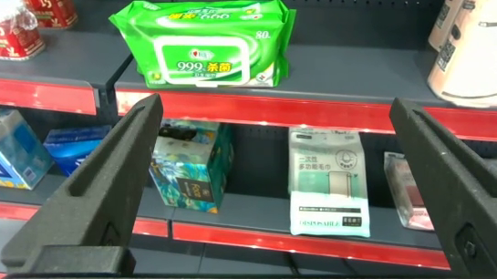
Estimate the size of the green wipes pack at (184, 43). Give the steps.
Real size ≈ 19.4 cm
Endpoints: (128, 44), (287, 43)
Size in the image = sqrt((287 - 128)^2 + (44 - 43)^2) = 159 px
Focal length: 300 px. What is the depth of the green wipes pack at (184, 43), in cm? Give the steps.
Distance = focal length * real size / size in the image = 300 * 19.4 / 159 = 36.6 cm
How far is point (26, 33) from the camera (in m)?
0.445
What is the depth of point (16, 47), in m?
0.441
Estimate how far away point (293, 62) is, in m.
0.458
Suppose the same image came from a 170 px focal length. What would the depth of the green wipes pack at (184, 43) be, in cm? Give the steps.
Distance = focal length * real size / size in the image = 170 * 19.4 / 159 = 20.7 cm
